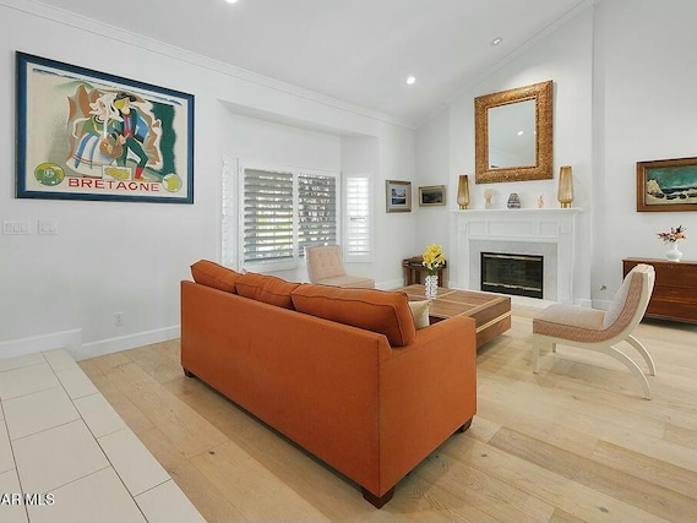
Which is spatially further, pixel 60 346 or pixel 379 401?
pixel 60 346

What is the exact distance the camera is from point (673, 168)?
4.71 metres

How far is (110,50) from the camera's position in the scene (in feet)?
11.9

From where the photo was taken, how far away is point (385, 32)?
4664mm

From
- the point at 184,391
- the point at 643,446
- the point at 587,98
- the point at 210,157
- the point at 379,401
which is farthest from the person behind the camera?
the point at 587,98

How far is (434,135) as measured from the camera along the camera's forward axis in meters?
7.12

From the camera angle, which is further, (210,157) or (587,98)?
(587,98)

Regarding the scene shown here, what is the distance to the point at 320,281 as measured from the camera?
5.35 meters

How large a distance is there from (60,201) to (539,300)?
19.3ft

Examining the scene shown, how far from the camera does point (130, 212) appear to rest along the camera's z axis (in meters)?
3.83

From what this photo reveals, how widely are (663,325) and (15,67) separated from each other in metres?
6.99

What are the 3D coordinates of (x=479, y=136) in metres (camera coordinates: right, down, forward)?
(2.10, -2.00, 6.19)

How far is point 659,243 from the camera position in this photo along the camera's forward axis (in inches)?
192

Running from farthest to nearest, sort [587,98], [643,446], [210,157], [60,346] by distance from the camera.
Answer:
[587,98]
[210,157]
[60,346]
[643,446]

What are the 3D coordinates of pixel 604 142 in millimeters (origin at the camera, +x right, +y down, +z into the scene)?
(3458, -1603, 5186)

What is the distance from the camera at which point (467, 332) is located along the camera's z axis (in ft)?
7.29

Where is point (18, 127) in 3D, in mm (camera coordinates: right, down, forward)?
(-2652, -1076, 3196)

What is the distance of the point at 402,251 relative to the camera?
725 cm

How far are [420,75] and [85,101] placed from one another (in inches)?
170

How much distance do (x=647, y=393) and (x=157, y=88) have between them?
196 inches

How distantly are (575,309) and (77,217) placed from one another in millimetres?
4496

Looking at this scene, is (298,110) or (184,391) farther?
(298,110)

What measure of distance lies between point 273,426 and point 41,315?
2524 mm
